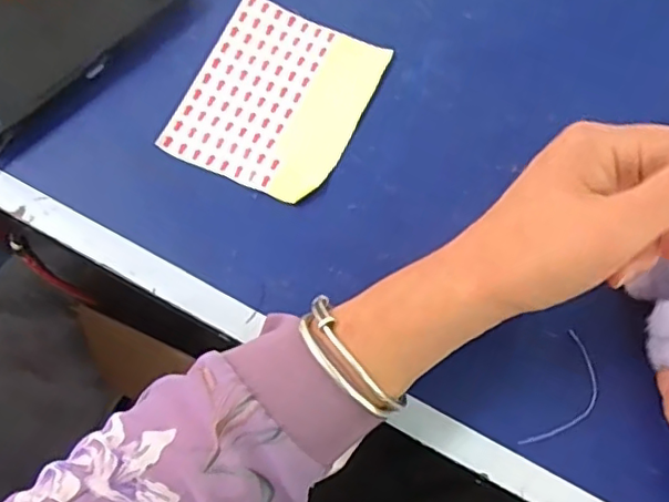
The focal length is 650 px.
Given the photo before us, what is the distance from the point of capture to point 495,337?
347 millimetres

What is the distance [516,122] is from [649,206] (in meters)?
0.158

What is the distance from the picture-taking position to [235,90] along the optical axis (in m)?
0.425

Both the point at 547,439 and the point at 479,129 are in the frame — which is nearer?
the point at 547,439

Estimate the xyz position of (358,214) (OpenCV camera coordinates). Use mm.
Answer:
(15, -19, 388)

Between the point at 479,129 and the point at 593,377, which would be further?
the point at 479,129

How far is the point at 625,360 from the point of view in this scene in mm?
342

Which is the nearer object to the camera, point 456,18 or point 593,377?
point 593,377

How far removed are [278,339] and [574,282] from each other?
0.455 feet

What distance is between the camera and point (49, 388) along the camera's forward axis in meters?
0.655

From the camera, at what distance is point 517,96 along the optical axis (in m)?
0.415

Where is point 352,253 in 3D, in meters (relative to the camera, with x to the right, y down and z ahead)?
(0.011, 0.003, 0.376)

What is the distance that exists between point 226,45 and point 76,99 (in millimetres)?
94

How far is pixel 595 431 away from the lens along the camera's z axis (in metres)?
0.330

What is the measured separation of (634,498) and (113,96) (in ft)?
1.219

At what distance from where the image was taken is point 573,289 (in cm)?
27.9

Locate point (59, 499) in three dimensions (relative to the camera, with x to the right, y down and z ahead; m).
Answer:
(-0.121, 0.110, 0.283)

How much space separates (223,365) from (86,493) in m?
0.081

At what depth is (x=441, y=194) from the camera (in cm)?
39.2

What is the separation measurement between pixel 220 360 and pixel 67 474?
8.5cm

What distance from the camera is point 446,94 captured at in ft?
1.372
